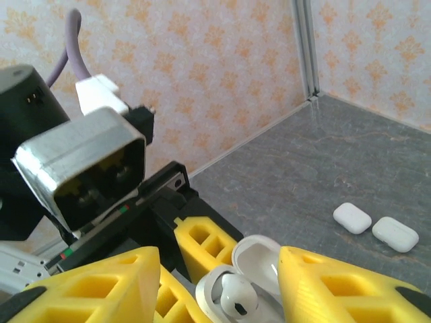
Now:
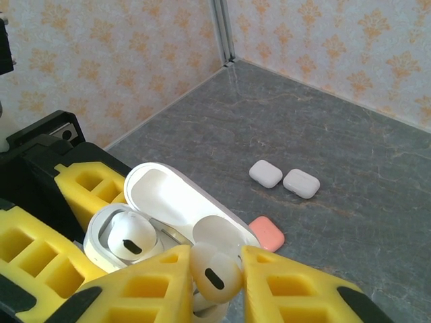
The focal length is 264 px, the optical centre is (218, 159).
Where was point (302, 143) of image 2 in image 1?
[396, 188]
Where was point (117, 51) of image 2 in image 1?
[209, 88]
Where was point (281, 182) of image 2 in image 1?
[369, 229]
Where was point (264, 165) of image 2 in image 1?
[351, 209]
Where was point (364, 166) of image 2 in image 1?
out of view
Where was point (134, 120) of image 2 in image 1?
[217, 149]
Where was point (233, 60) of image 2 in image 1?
[317, 94]
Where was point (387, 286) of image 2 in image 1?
out of view
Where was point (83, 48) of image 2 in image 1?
[182, 87]
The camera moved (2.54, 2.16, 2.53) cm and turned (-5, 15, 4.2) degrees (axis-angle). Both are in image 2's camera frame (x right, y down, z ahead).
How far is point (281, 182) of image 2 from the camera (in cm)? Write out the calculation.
Match in image 1: (369, 229)
Lens distortion: small
With the camera's turn undone = (369, 229) rotated by (5, -15, -4.2) degrees = (289, 191)
Disparity in y = 191 − 182 = 9 px, too small to triangulate
Depth ≈ 49.7 cm
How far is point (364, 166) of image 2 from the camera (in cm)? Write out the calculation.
Match in image 1: out of view, so can't triangulate
Depth ≈ 48.1 cm
